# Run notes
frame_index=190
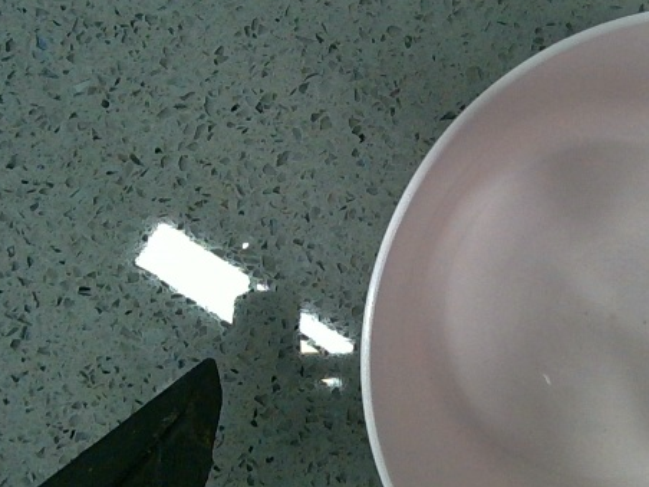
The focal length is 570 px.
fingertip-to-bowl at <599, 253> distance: 58 millimetres.
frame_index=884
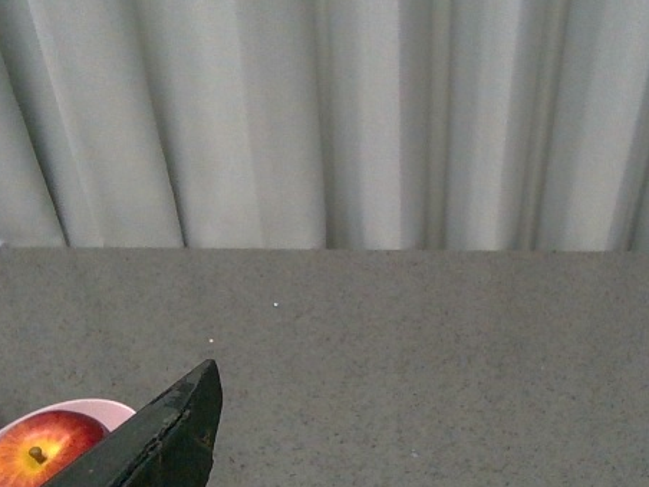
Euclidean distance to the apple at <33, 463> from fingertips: 350 millimetres.
